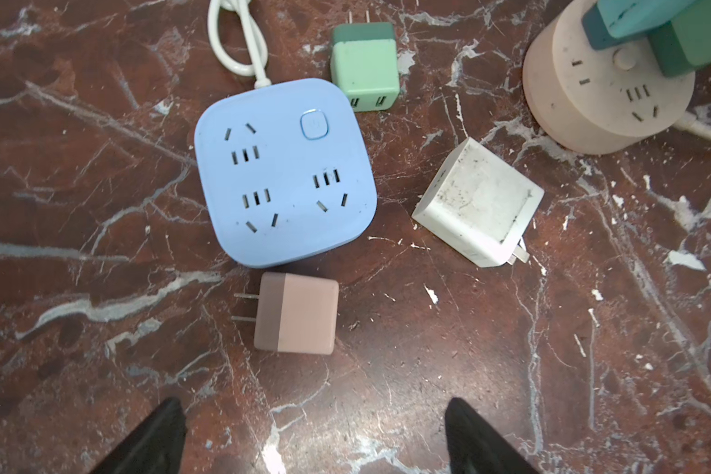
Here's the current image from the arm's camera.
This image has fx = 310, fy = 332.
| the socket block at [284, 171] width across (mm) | 98 |
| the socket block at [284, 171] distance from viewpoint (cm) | 18.2 |
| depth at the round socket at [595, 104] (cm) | 20.2 |
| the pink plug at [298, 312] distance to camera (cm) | 17.7 |
